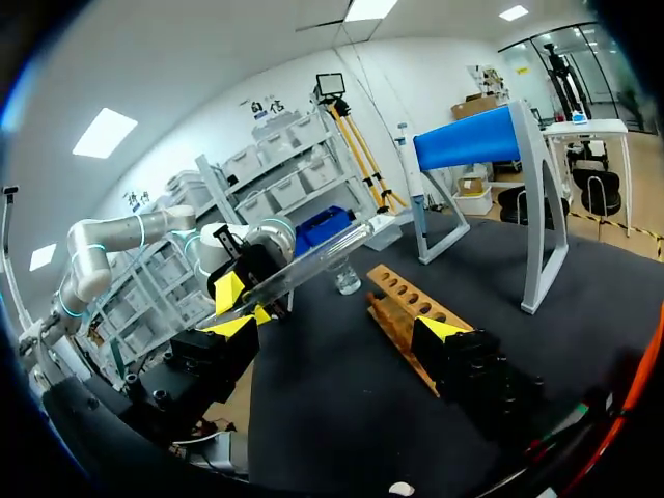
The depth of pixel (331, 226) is 1.91 m.
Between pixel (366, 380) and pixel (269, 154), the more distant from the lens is pixel (269, 154).
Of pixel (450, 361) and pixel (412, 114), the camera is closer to pixel (450, 361).
